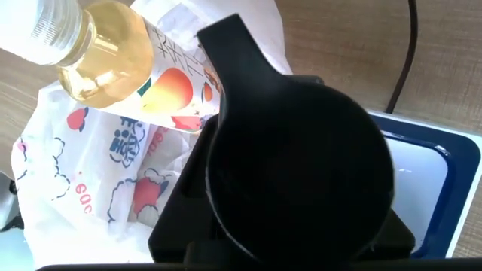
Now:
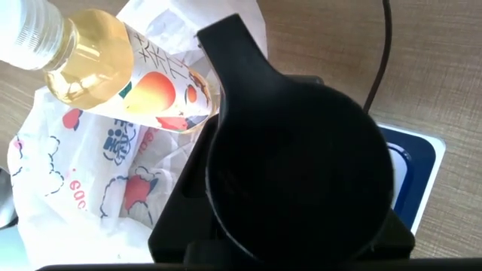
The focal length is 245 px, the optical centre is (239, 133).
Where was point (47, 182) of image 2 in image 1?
[52, 186]
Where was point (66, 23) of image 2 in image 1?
[84, 15]
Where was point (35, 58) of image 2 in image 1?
[51, 52]
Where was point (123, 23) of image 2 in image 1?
[141, 17]
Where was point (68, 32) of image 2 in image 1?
[86, 25]
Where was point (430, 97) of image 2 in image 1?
[457, 94]
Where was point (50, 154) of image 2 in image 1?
[55, 157]
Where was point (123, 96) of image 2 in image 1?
[141, 94]
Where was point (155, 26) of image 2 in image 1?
[165, 22]
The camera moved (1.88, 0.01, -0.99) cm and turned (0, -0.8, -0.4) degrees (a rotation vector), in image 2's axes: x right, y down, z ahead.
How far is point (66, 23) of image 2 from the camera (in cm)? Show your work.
Match in image 1: (84, 15)
Lens distortion: small
With the camera's turn undone = (84, 15) rotated by (0, 0.8, 0.4) degrees = (90, 15)
Shift in x = 90 - 66 = 24 px
Pixels from centre = 90 - 239 = -149 px
Depth = (focal length * move right - pixels from centre * move ahead) / shift = (245 * 1.88 - (-149) * (-0.99)) / 24 = (460.6 - 147.51) / 24 = 313.09 / 24 = 13.0 cm
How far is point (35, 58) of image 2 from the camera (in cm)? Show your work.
Match in image 1: (51, 52)
Lens distortion: small
With the camera's turn undone = (51, 52) rotated by (0, 0.8, 0.4) degrees = (57, 52)
Shift in x = 57 - 35 = 22 px
Pixels from centre = 57 - 239 = -182 px
Depth = (focal length * move right - pixels from centre * move ahead) / shift = (245 * 1.88 - (-182) * (-0.99)) / 22 = (460.6 - 180.18) / 22 = 280.42 / 22 = 12.7 cm
